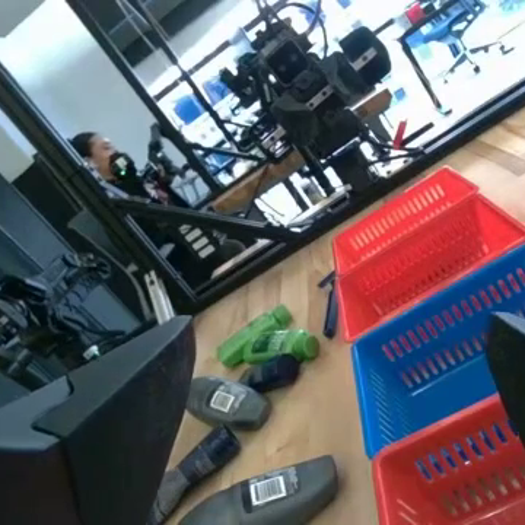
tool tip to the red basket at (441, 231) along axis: 31.9cm
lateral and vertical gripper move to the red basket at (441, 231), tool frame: 11.0cm to the right, 7.1cm down
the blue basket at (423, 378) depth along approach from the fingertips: 19.8cm
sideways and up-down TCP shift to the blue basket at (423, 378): 7.3cm to the right, 14.6cm down
